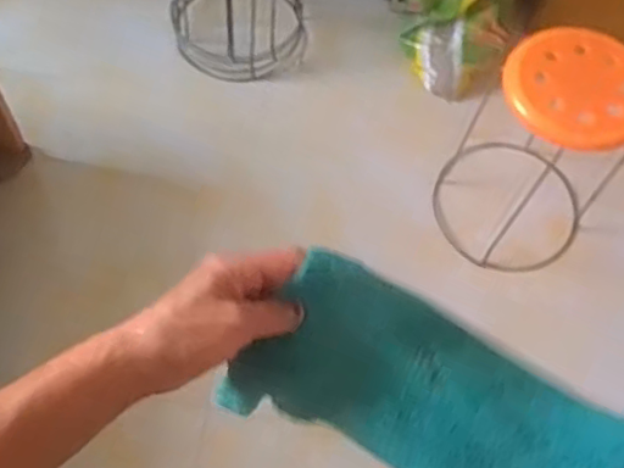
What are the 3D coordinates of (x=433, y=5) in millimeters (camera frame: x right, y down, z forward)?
(288, -544, 1791)

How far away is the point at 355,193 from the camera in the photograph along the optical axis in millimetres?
1824

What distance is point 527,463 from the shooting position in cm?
44.3

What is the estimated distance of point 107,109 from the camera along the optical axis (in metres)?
1.73

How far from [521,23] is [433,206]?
51.5 centimetres

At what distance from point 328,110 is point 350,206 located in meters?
0.25

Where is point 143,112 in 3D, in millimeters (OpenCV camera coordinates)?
(-414, -294, 1748)

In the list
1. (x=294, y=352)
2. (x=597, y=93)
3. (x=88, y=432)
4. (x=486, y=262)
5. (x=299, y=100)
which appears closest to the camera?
(x=88, y=432)

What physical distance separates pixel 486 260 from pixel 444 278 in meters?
0.11

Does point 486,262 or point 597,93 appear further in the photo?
point 486,262

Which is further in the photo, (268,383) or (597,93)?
(597,93)

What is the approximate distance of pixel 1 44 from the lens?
162.6cm

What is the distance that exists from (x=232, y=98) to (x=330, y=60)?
268 millimetres

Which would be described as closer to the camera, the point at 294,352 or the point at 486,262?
the point at 294,352

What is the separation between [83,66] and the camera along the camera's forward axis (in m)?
1.71

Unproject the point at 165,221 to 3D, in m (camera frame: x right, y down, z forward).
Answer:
(-0.361, -0.030, 1.734)

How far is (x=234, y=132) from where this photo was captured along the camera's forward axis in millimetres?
1782

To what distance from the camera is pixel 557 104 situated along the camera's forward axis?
4.592ft

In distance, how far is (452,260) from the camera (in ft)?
5.50

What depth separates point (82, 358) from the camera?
1.281 ft

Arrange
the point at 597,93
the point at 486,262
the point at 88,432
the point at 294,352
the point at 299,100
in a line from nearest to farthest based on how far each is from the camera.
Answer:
1. the point at 88,432
2. the point at 294,352
3. the point at 597,93
4. the point at 486,262
5. the point at 299,100

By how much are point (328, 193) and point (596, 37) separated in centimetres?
70.7

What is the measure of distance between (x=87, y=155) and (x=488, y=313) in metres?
1.02
